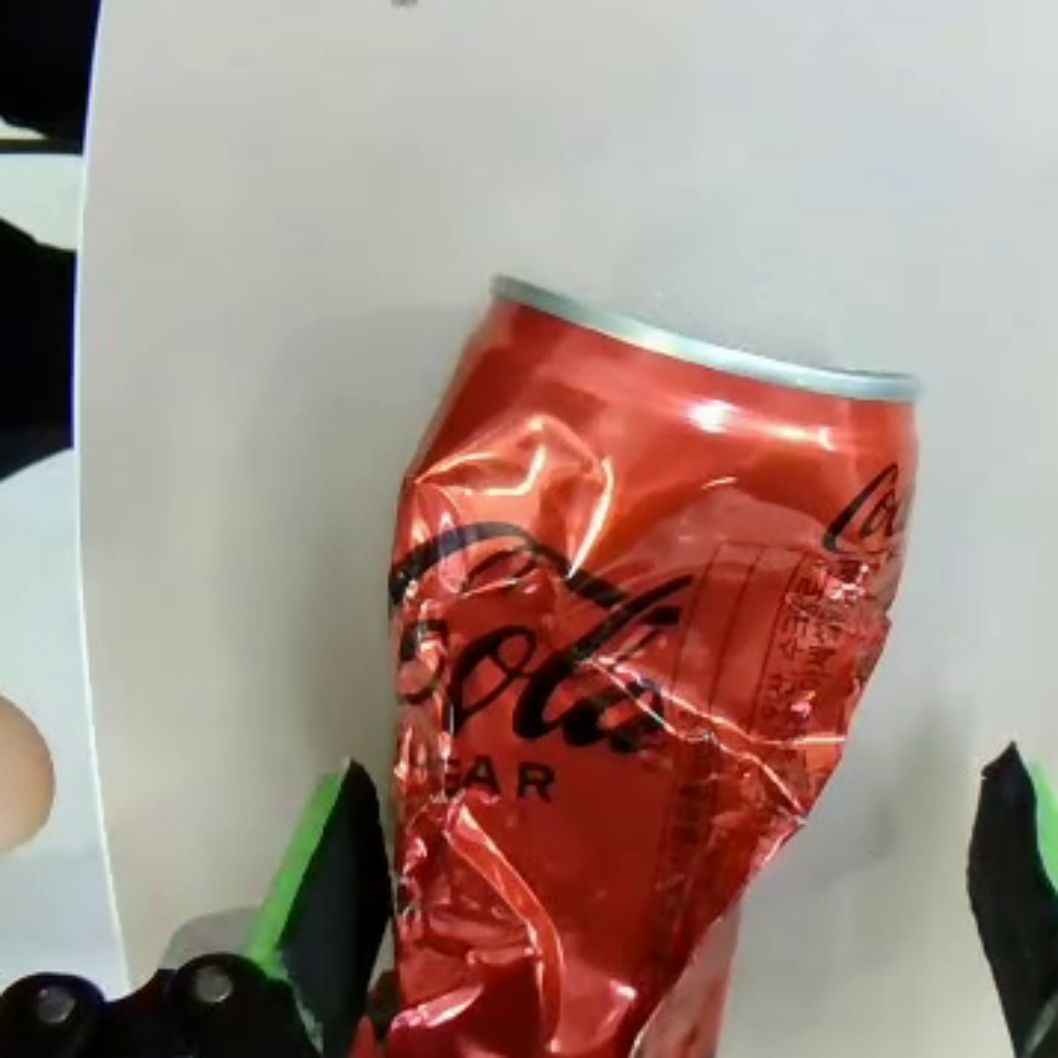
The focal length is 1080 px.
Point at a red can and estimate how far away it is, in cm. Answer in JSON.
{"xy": [641, 674], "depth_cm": 10.5}
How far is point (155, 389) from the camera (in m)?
0.14
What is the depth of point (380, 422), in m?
0.14
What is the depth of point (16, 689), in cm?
104.0
